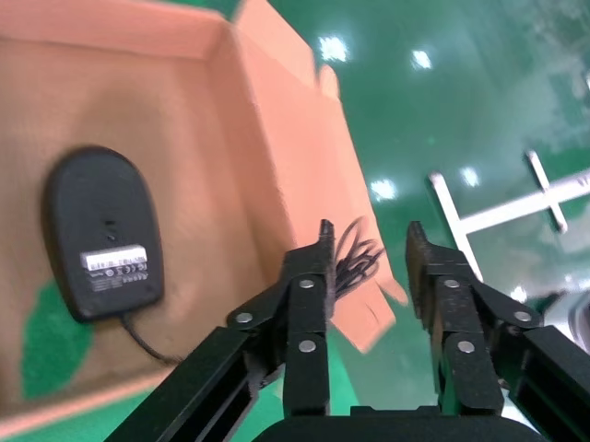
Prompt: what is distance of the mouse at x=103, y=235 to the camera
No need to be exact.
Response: The mouse at x=103, y=235 sits about 0.26 m away.

